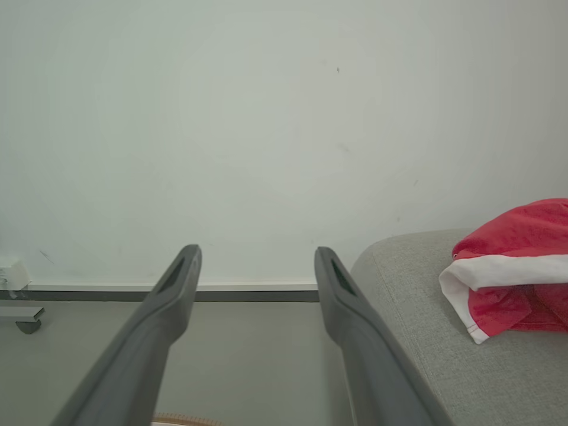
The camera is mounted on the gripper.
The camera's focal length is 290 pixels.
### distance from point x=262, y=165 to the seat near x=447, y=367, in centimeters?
54

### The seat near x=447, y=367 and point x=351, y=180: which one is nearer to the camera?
seat near x=447, y=367

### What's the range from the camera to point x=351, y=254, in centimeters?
77

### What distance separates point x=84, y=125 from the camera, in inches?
26

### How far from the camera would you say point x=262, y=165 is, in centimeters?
69

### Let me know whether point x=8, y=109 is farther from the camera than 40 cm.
Yes.

